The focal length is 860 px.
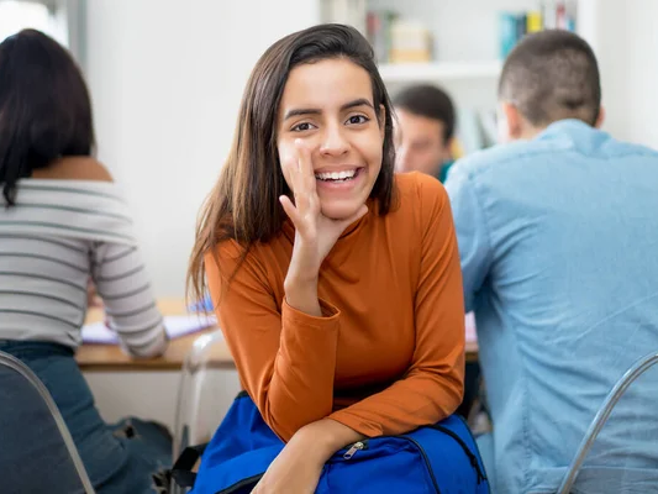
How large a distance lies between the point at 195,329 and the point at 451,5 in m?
2.17

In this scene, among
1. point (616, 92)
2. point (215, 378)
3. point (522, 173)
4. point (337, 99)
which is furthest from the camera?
point (616, 92)

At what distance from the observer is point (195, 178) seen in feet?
11.7

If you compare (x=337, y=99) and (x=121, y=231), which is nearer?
(x=337, y=99)

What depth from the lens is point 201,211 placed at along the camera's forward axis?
1.55 m

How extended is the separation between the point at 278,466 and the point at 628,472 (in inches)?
22.9

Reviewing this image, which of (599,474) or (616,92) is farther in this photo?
(616,92)

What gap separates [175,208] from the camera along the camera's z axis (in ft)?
11.7

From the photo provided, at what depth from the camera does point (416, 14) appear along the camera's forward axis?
12.2ft

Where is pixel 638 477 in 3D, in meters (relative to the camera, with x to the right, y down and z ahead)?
(0.50, 0.37, 1.40)

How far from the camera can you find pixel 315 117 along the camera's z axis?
53.2 inches

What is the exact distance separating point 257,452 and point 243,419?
12 centimetres

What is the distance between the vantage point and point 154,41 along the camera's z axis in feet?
11.6

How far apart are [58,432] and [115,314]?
1.52 feet

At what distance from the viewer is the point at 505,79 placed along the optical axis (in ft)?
6.49

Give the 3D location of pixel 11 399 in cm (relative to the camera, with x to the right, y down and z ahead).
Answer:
(-51, 25, 138)

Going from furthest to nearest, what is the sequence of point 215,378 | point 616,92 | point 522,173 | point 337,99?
point 616,92 > point 215,378 > point 522,173 > point 337,99

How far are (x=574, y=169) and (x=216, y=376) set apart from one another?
2.89 feet

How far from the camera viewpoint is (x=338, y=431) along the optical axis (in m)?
1.28

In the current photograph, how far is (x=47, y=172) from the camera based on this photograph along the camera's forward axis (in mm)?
1765

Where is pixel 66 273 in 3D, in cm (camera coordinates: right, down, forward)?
(-54, 5, 175)

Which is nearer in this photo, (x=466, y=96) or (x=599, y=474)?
(x=599, y=474)

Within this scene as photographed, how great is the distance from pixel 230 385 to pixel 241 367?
1.83 ft
